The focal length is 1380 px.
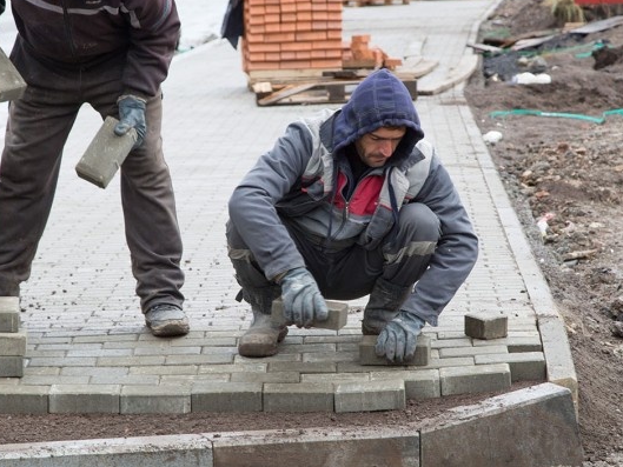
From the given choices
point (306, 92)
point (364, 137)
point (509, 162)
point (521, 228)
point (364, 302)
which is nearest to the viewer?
point (364, 137)

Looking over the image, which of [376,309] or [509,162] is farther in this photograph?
[509,162]

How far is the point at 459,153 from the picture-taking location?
1030 cm

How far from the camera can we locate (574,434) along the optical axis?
4774 mm

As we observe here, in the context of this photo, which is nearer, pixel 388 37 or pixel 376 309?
pixel 376 309

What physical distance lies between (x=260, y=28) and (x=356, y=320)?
28.8ft

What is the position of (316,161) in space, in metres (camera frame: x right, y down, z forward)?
(0.02, -0.26, 4.97)

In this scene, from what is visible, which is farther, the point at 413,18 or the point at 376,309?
the point at 413,18

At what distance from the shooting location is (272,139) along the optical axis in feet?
37.0

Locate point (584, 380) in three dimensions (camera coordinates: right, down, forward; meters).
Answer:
(1.02, 0.55, 5.18)

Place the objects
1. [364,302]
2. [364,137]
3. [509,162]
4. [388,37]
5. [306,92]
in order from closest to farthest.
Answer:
[364,137] → [364,302] → [509,162] → [306,92] → [388,37]

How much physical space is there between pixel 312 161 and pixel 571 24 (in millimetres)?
14755

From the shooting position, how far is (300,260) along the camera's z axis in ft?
15.9

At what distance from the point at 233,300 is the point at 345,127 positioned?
5.19 ft

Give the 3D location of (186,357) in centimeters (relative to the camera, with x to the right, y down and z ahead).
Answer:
(-47, 47, 523)

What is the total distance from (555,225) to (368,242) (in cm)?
368

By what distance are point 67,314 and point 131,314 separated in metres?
0.28

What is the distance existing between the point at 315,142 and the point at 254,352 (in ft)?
2.67

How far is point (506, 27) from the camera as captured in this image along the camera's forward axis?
68.0ft

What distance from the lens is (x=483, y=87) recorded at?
48.8 feet

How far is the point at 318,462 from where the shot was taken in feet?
14.9

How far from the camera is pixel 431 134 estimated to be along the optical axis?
37.1ft

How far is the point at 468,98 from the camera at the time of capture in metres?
13.9
